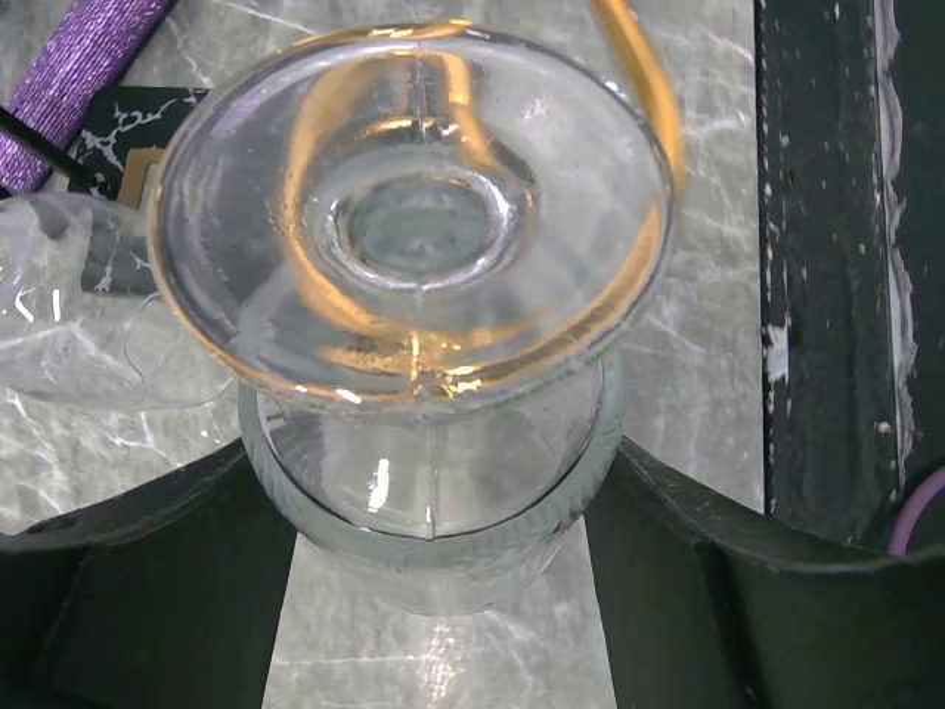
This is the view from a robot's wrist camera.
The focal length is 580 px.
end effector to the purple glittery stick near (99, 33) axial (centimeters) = 32.0
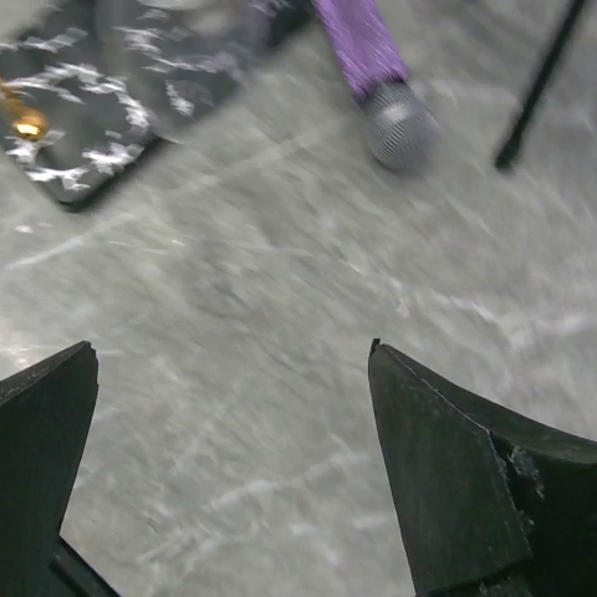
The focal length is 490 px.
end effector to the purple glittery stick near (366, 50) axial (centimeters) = 29.3
